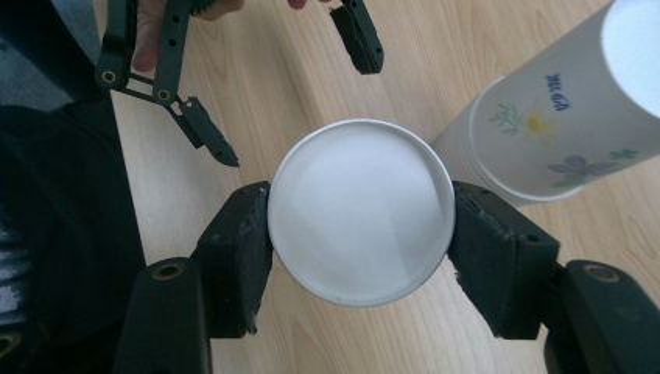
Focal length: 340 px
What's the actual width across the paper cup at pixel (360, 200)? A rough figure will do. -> Around 5 centimeters
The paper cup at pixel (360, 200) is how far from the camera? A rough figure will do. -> Around 9 centimeters
